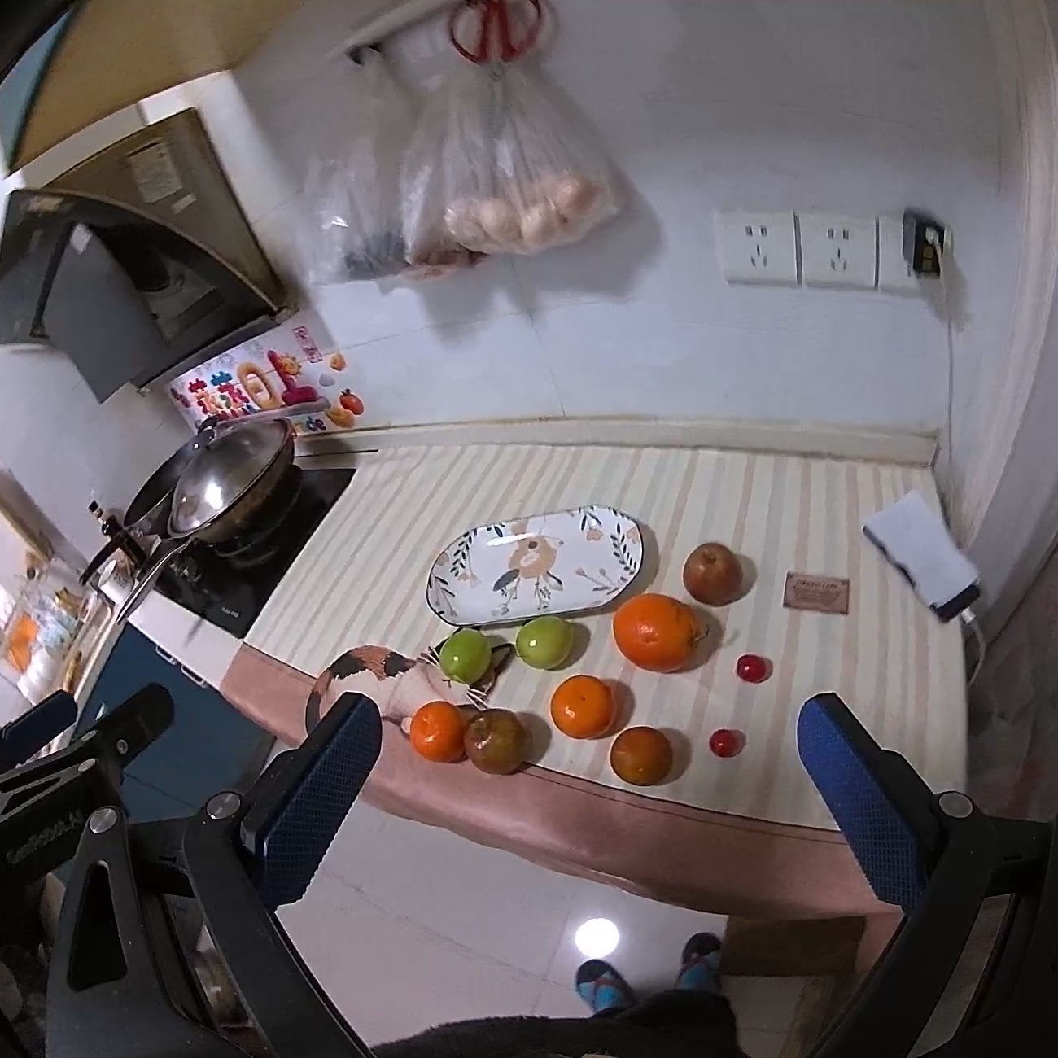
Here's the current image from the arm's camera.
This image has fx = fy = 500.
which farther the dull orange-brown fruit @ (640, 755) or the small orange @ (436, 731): the small orange
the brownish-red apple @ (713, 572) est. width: 6.5 cm
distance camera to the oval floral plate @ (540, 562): 62.6 cm
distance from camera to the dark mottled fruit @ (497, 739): 43.7 cm
